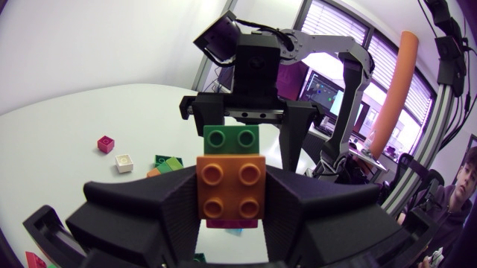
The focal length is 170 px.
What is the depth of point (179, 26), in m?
0.888
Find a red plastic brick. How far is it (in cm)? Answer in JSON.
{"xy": [105, 141], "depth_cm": 30.9}
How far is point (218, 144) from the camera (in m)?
0.094
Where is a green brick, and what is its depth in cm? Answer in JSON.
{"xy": [227, 138], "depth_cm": 9.3}
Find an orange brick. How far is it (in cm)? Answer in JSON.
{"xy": [231, 173], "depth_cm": 8.2}
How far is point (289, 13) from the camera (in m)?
1.782
